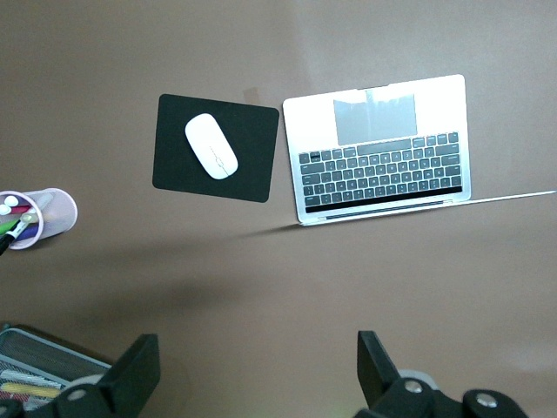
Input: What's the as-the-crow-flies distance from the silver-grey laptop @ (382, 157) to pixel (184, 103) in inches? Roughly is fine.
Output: 14 inches.
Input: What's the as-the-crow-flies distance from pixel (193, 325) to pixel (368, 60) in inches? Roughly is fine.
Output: 22 inches.
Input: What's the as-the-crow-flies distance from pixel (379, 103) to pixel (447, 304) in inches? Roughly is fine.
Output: 15 inches.
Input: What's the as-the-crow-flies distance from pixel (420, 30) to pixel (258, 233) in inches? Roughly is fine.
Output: 17 inches.
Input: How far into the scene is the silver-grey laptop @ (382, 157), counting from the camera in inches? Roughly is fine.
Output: 22 inches.
